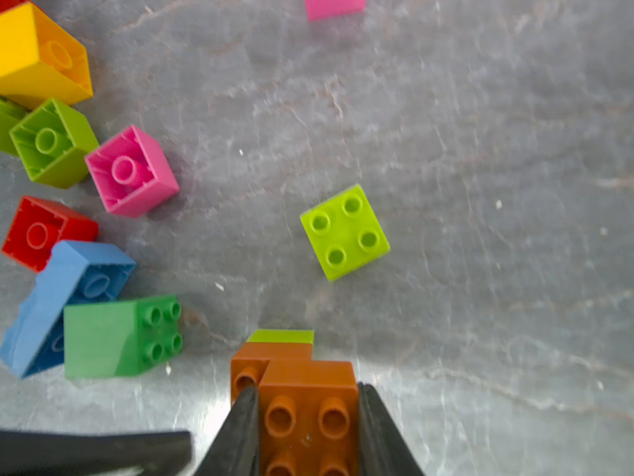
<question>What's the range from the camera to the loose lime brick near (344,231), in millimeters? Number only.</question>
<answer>126</answer>
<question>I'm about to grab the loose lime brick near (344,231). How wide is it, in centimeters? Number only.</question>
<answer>3.2</answer>
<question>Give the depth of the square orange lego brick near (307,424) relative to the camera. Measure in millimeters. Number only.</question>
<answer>84</answer>
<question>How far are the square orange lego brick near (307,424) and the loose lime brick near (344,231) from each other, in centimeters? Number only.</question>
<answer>7.3</answer>
